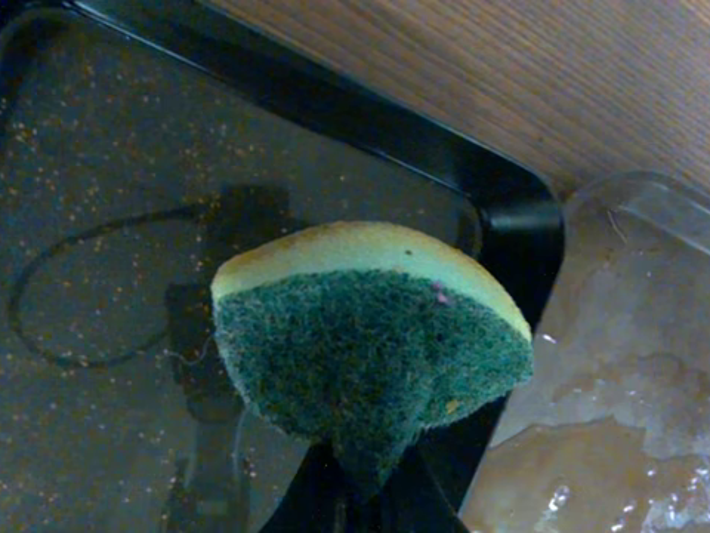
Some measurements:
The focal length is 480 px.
I'd like to know how much farther point column 269, row 79 is than the yellow-green sponge located at column 369, row 341 from where the camera is.
(1) 3.1 inches
(2) 1.6 inches
Answer:
(1) 3.1 inches
What distance separates the black tray located at column 71, row 296 from the yellow-green sponge located at column 369, row 341?
(1) 2.2 inches
(2) 4.8 inches
Answer:
(2) 4.8 inches
Which one's further back, point column 339, row 393 or point column 33, row 51?
(1) point column 33, row 51
(2) point column 339, row 393
Answer:
(1) point column 33, row 51
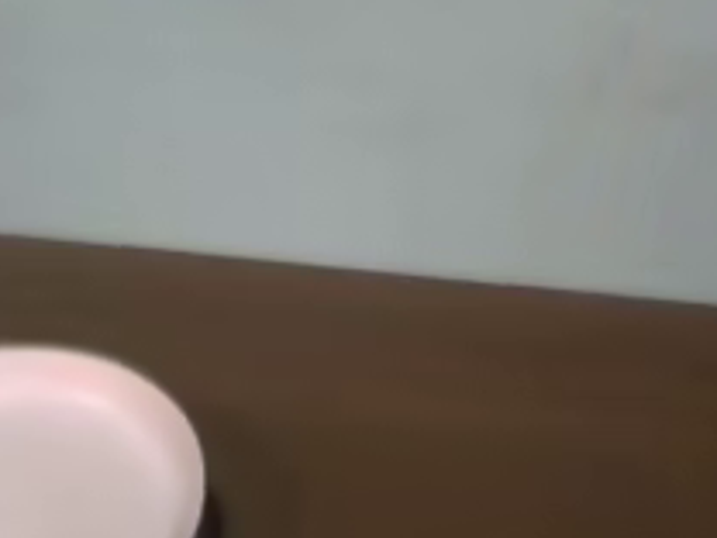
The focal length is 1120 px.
What distance separates point column 132, row 63 from point column 508, row 484?
(1) 19.5 inches
(2) 12.6 inches
Answer:
(2) 12.6 inches
Which one's further back, point column 508, row 484 or point column 132, row 63?
(1) point column 132, row 63
(2) point column 508, row 484
Answer:
(1) point column 132, row 63
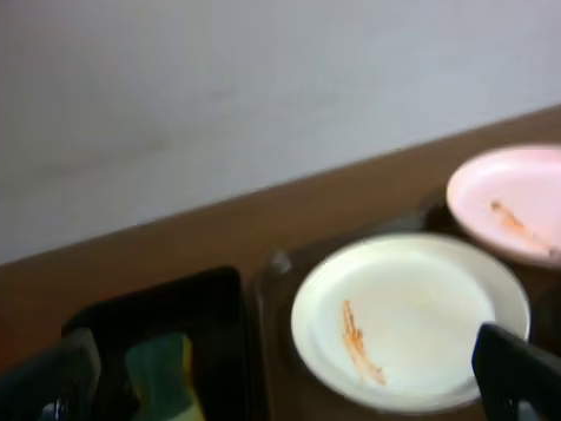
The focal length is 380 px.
What distance separates the back plate located at column 548, row 208 from point column 342, row 170?
(1) 21.4 inches
(2) 11.7 inches
Answer:
(2) 11.7 inches
Which one's further back, point column 336, row 20 or the back plate located at column 548, row 208?
(1) point column 336, row 20
(2) the back plate located at column 548, row 208
Answer:
(1) point column 336, row 20
